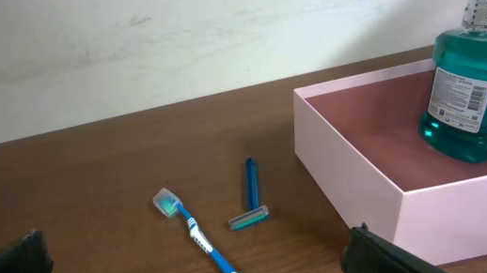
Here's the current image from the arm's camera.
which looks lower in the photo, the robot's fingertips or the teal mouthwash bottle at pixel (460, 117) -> The robot's fingertips
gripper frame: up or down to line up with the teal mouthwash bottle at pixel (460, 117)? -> Down
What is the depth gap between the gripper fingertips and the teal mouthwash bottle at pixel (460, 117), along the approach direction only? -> About 22.6 cm
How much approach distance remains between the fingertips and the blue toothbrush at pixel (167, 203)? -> About 21.4 cm
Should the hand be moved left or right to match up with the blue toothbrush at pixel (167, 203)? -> Left
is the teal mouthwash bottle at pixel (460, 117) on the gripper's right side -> Yes
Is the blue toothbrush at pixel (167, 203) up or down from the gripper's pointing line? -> Down
